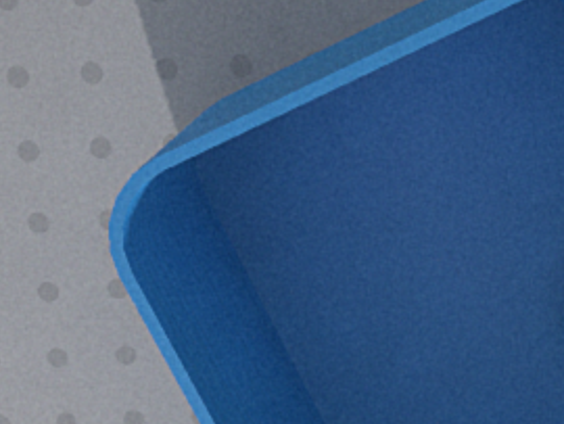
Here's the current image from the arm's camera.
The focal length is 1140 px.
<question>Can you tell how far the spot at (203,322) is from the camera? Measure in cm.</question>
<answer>23.2 cm</answer>
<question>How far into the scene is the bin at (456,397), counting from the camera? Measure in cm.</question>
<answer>28.7 cm</answer>
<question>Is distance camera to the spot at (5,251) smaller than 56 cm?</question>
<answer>yes</answer>
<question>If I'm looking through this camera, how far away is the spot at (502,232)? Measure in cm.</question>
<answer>27.7 cm</answer>
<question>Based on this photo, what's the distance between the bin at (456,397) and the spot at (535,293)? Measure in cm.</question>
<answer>3.4 cm</answer>
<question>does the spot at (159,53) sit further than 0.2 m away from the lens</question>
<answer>yes</answer>
